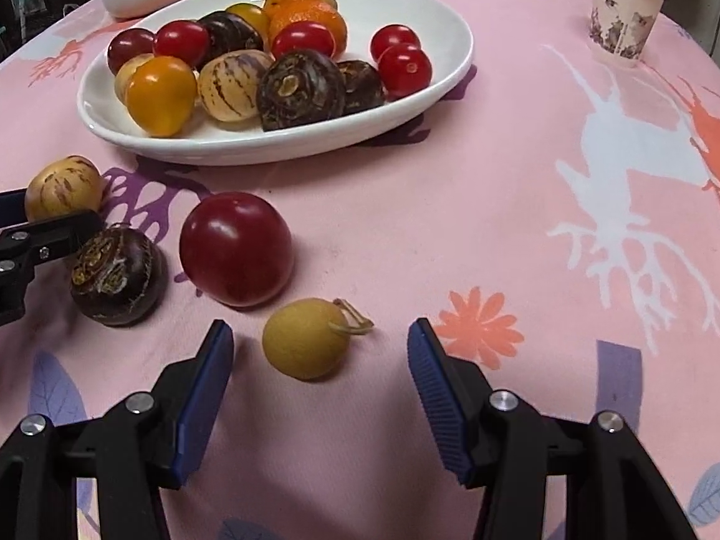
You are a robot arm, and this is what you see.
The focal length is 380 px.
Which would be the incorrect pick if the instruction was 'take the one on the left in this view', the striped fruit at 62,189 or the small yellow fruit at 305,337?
The small yellow fruit.
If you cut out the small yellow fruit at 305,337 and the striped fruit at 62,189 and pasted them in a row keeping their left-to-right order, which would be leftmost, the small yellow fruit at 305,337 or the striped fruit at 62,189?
The striped fruit.
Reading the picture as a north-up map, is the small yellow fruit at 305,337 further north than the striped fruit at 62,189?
No.
